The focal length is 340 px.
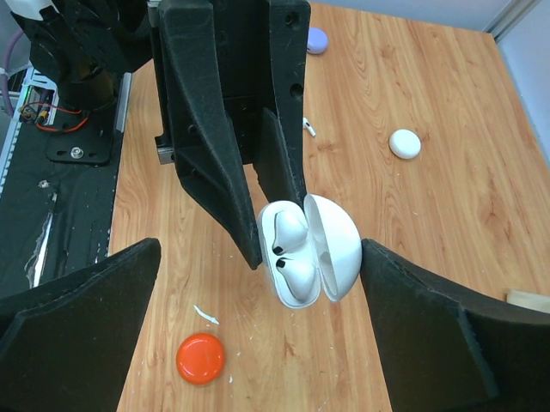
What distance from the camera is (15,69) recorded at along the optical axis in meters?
0.434

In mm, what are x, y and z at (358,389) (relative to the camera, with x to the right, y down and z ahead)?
(98, 211, 377)

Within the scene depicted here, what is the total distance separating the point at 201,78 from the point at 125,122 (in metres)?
0.340

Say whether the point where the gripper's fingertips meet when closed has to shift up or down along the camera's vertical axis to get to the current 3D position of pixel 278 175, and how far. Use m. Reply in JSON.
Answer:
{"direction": "up", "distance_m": 0.034}

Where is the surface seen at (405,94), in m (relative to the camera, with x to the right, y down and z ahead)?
(0.232, -0.191, 0.582)

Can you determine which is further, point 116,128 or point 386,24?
point 386,24

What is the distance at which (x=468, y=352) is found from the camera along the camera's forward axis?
6.8 centimetres

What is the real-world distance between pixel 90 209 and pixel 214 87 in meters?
0.306

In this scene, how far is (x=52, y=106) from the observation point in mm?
412

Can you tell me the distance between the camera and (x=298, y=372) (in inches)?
14.56

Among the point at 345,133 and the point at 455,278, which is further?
the point at 345,133

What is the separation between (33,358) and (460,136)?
0.644m

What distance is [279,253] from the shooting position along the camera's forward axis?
14.7 cm

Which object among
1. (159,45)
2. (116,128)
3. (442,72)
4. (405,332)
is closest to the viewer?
(405,332)

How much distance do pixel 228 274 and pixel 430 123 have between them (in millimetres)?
428

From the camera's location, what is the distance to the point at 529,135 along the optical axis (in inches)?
24.26

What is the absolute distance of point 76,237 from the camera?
1.221 ft

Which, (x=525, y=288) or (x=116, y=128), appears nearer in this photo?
(x=116, y=128)

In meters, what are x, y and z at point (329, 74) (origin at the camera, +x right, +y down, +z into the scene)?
(0.096, -0.218, 0.561)

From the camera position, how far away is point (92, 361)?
0.312 feet

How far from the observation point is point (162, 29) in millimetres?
138

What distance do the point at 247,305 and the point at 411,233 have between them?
0.254m

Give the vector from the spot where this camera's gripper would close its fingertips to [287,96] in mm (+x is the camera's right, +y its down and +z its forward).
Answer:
(14, -73, 17)

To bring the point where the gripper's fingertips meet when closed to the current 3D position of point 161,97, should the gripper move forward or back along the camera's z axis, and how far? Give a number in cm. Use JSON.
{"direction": "forward", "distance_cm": 3.1}

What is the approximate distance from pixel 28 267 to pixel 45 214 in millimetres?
60

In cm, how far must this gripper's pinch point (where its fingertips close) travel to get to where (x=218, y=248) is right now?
26.4

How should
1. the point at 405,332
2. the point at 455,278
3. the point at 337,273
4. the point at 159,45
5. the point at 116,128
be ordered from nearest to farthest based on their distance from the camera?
the point at 405,332 < the point at 337,273 < the point at 159,45 < the point at 116,128 < the point at 455,278
